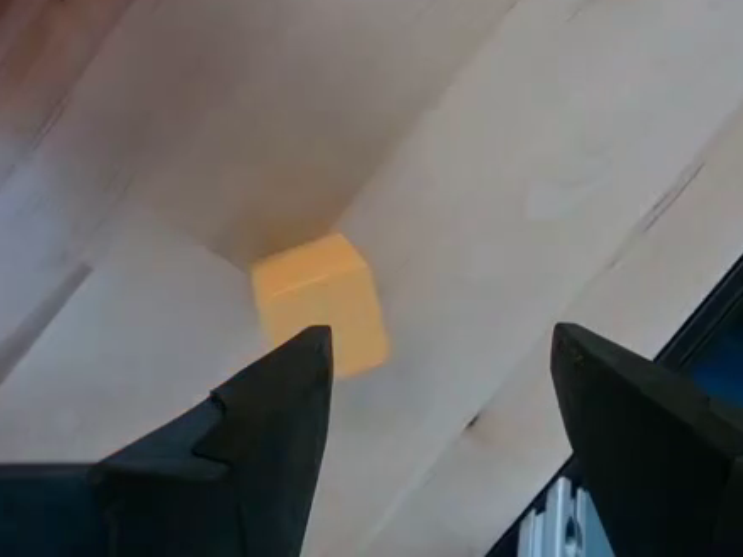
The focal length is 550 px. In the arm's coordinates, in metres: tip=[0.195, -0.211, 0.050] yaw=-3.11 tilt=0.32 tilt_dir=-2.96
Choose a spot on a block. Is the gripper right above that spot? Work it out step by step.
Block: pixel (315, 288)
Where the gripper would land: (366, 259)
Offset right in the image ≈ -0.022 m
Offset up in the image ≈ 0.004 m
Image right, in the arm's axes = (cos(yaw), sin(yaw)) = (cos(-3.11), sin(-3.11)) = (-1.000, -0.032)
Image up, in the arm's axes = (-sin(yaw), cos(yaw)) = (0.032, -1.000)
Move = offset right * image right + offset up * image up = -0.022 * (-1.000, -0.032) + 0.004 * (0.032, -1.000) = (0.022, -0.003) m
Goal = tip + move = (0.195, -0.211) + (0.022, -0.003) = (0.217, -0.214) m
Length of the move = sqrt(0.022^2 + (-0.003)^2) = 0.022 m
Lined up (within 0.02 m)? 0.022 >= 0.02, so no
